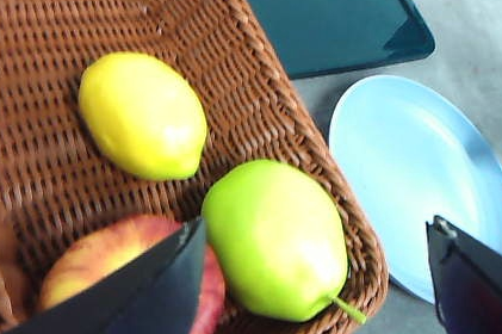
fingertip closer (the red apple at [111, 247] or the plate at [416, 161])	red apple
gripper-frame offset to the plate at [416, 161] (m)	right: 0.09, then down: 0.12, then forward: 0.32
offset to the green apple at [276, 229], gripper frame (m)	left: 0.02, then down: 0.07, then forward: 0.11
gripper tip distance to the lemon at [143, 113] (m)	0.17
